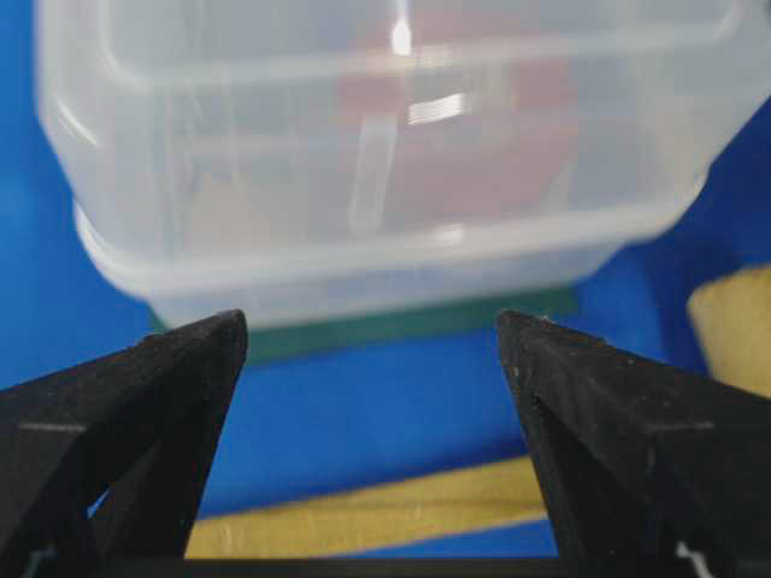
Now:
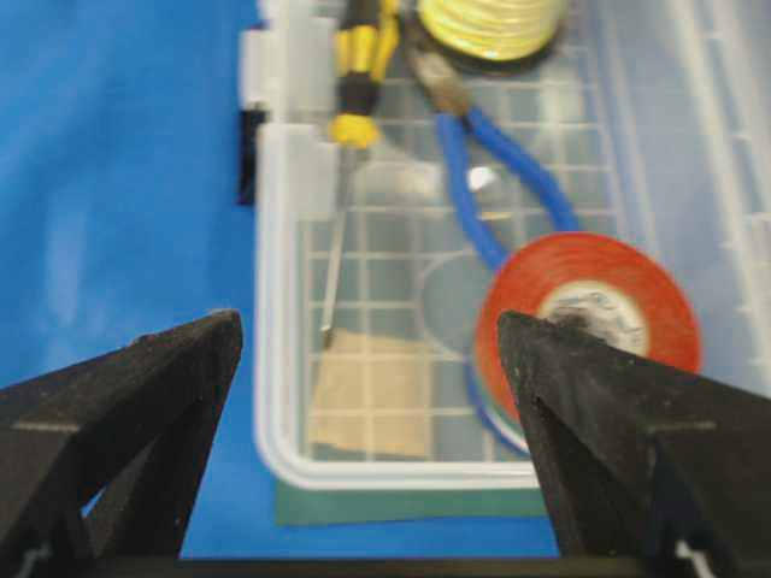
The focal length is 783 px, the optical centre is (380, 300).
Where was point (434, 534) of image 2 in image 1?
[332, 381]
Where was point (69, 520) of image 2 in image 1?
on the gripper
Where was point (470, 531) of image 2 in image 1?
[370, 374]
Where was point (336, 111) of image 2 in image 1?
out of view
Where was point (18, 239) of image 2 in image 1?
out of view
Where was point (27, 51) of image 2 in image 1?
out of view
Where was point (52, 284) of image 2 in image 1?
out of view
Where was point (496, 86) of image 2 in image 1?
out of view
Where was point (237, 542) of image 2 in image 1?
hidden
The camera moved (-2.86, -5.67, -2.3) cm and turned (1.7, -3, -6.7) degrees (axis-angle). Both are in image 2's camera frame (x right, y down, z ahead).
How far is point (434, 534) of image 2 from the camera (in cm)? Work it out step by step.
Same point in image 1: (332, 381)
Lens distortion: small
Without the rotation = (332, 381) rotated by (-1.7, 3, 6.7) degrees = (362, 401)
Shift in y = 401 − 534 = -133 px
Pixels from centre = 401 − 300 = 101 px
Depth = (focal length × move down − pixels from centre × move ahead) ÷ shift = (783 × (-5.67) − 101 × (-2.3)) ÷ (-133) = (-4439.61 − (-232.3)) ÷ (-133) = -4207.31 ÷ (-133) = 31.6 cm
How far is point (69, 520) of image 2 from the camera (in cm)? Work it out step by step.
Same point in image 1: it moves with the camera, so can't triangulate
Estimated depth ≈ 9.2 cm
